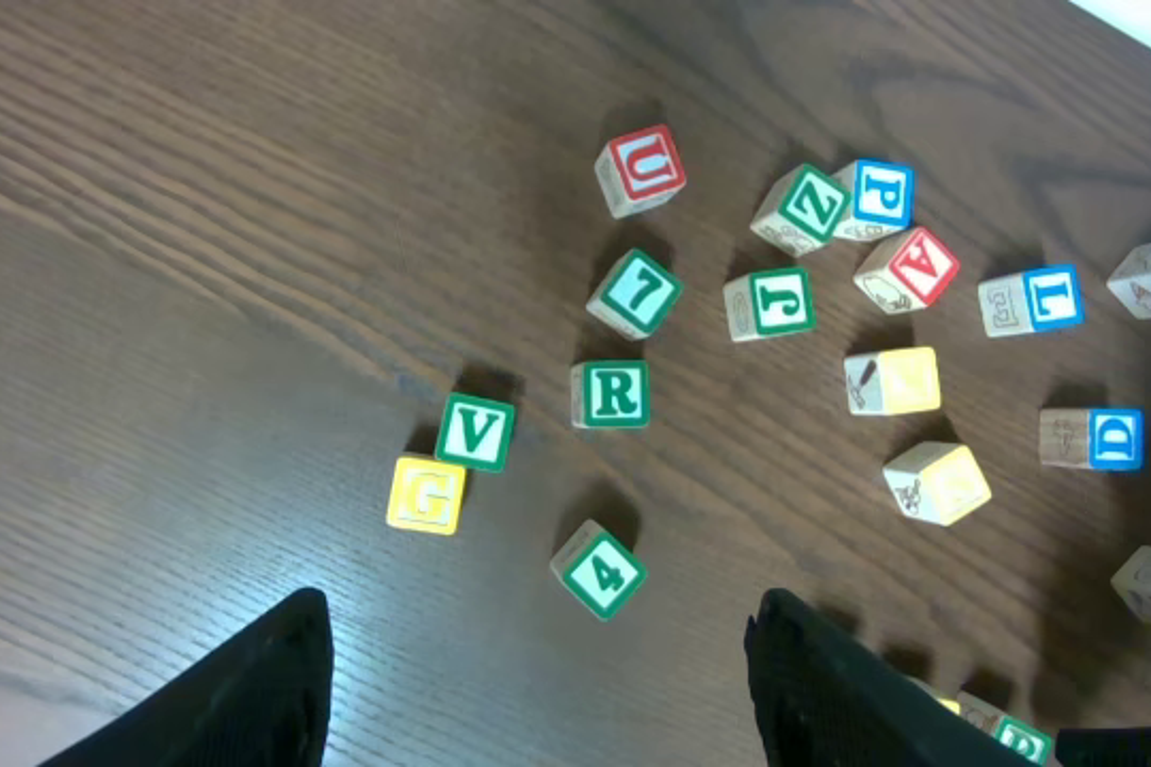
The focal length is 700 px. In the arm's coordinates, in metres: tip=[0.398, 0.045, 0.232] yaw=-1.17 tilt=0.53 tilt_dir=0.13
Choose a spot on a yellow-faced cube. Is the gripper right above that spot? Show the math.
Yellow-faced cube: at (425, 497)
Where the gripper would land: (458, 487)
Gap right in the picture ≈ -0.015 m
Gap up in the picture ≈ -0.005 m
Picture right, in the arm's axes = (cos(yaw), sin(yaw)) = (cos(-1.17), sin(-1.17)) = (0.390, -0.921)
Picture up, in the arm's axes = (-sin(yaw), cos(yaw)) = (0.921, 0.390)
Move = gap right * picture right + gap up * picture up = -0.015 * (0.390, -0.921) + (-0.005) * (0.921, 0.390) = (-0.010, 0.012) m
Target = tip + move = (0.398, 0.045) + (-0.010, 0.012) = (0.388, 0.057) m
Length of the move = sqrt((-0.010)^2 + 0.012^2) = 0.016 m
Lined up (within 0.02 m)? 0.016 < 0.02, so yes
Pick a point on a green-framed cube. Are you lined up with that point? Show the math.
Green-framed cube: at (480, 418)
Where the gripper would land: (458, 487)
Gap right in the picture ≈ 0.008 m
Gap up in the picture ≈ 0.030 m
Picture right, in the arm's axes = (cos(yaw), sin(yaw)) = (cos(-1.17), sin(-1.17)) = (0.390, -0.921)
Picture up, in the arm's axes = (-sin(yaw), cos(yaw)) = (0.921, 0.390)
Move = gap right * picture right + gap up * picture up = 0.008 * (0.390, -0.921) + 0.030 * (0.921, 0.390) = (0.031, 0.004) m
Target = tip + move = (0.398, 0.045) + (0.031, 0.004) = (0.429, 0.049) m
Length of the move = sqrt(0.031^2 + 0.004^2) = 0.031 m
Lined up (within 0.02 m)? 0.031 >= 0.02, so no
